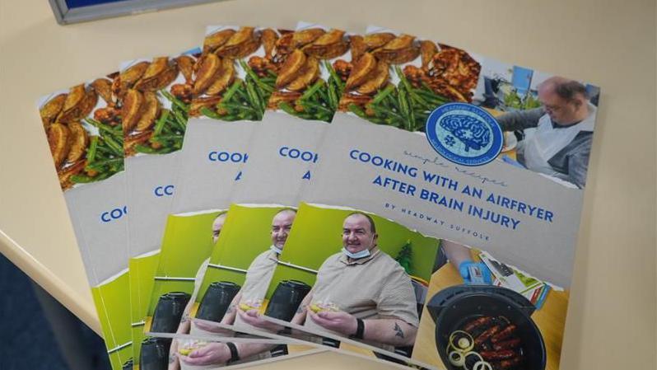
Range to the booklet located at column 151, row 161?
86.3 centimetres
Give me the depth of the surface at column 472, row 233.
83.4 centimetres
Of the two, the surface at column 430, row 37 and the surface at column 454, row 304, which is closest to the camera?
the surface at column 454, row 304
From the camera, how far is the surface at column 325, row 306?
79.5 centimetres
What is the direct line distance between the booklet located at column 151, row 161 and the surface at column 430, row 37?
27.8 centimetres
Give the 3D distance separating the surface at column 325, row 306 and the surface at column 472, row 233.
13.4 centimetres
